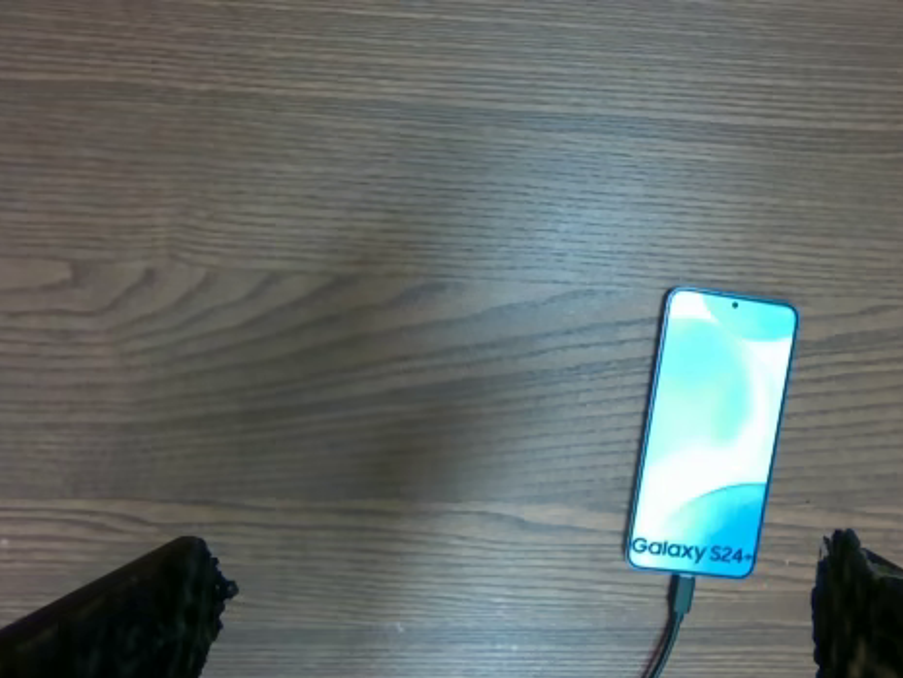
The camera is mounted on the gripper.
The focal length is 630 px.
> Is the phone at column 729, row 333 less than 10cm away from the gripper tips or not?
no
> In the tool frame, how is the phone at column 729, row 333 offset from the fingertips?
right 11.0cm, down 7.0cm and forward 24.2cm
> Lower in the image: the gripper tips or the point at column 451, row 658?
the point at column 451, row 658
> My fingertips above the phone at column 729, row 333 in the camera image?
no
